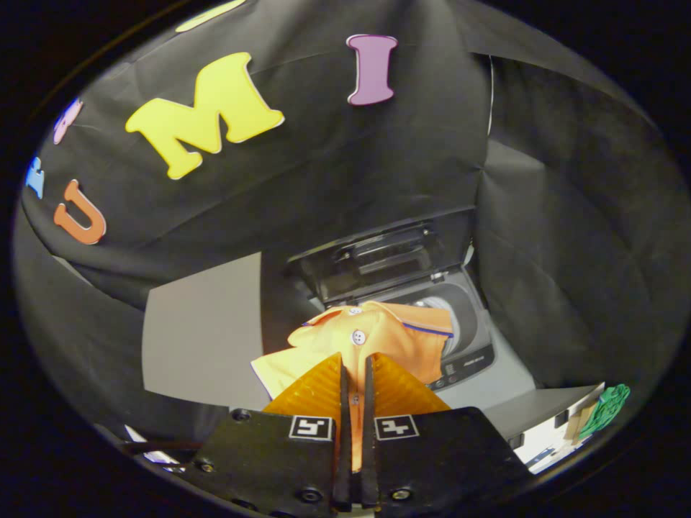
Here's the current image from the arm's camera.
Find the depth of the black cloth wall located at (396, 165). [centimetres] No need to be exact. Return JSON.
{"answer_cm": 55}
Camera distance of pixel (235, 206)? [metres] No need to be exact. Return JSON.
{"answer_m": 0.55}
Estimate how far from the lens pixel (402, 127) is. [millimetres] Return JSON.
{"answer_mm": 453}
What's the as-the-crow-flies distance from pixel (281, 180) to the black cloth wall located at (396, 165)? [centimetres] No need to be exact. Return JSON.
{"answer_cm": 30}
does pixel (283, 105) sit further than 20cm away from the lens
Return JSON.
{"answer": true}
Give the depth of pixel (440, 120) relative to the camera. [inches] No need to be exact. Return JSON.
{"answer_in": 17}
